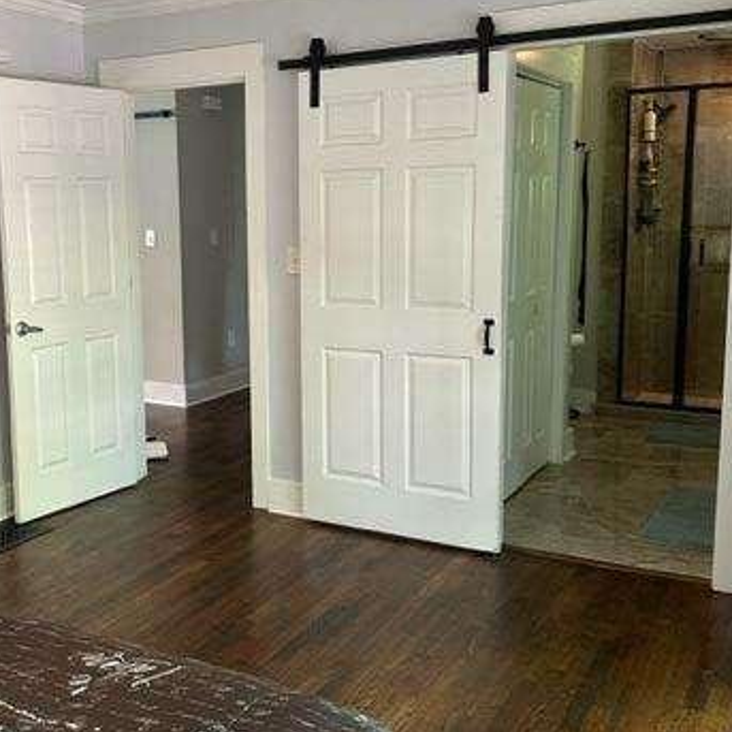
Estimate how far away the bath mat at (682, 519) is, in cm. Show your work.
Edge pixels: (643, 527), (713, 527)
Physical size ≈ 32.8 cm
Size in the image = 713 - 643 = 70 px
Focal length ≈ 950 px
Depth = focal length · physical size / size in the image = 950 · 32.8 / 70 = 445.1 cm
